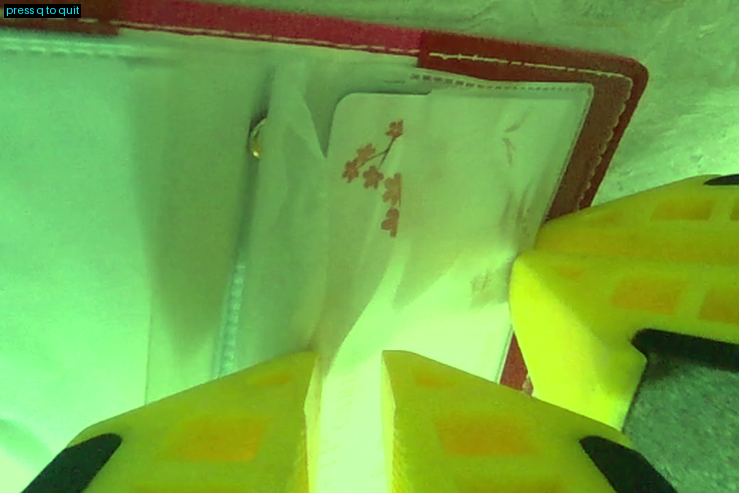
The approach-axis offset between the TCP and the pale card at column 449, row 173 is 1.8 centimeters.
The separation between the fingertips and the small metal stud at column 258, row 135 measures 4.5 centimeters.
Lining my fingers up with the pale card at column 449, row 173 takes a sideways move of 1.7 centimeters right.
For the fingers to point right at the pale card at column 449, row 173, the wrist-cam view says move up.
